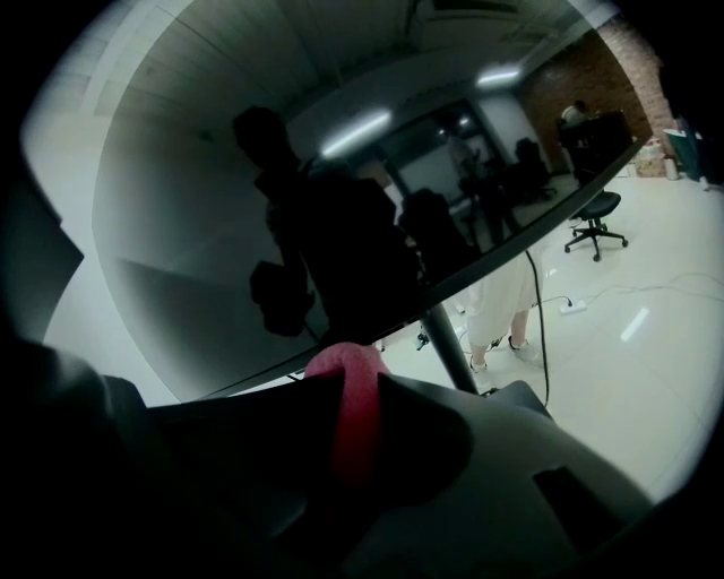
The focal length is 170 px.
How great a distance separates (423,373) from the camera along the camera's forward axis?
1.212 meters

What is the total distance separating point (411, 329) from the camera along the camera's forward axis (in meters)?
1.724

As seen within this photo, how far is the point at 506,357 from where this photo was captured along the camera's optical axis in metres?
0.852

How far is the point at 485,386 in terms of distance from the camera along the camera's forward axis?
0.787m

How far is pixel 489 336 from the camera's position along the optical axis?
2.258 feet

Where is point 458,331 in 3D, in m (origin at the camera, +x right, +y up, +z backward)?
(0.796, -0.367, -1.319)

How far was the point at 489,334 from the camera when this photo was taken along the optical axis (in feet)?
2.235

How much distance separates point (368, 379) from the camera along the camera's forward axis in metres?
0.088

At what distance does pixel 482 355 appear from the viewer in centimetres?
80.2
